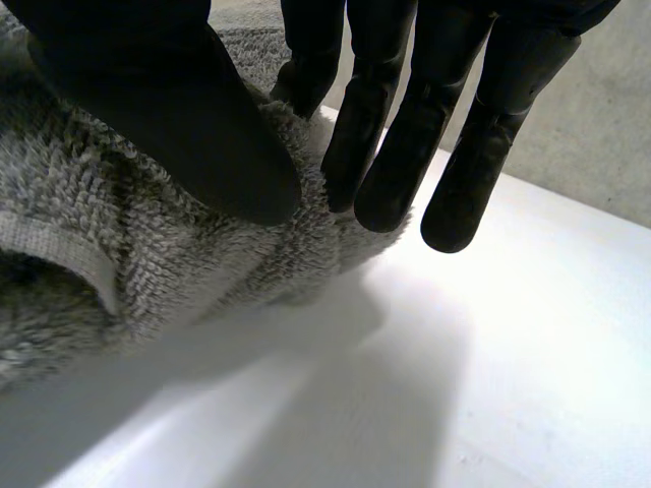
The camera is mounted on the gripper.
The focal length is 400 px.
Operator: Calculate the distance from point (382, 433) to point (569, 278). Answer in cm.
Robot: 29.2
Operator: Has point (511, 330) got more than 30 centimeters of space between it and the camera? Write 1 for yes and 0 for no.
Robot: 1
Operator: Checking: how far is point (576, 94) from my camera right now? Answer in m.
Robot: 0.553
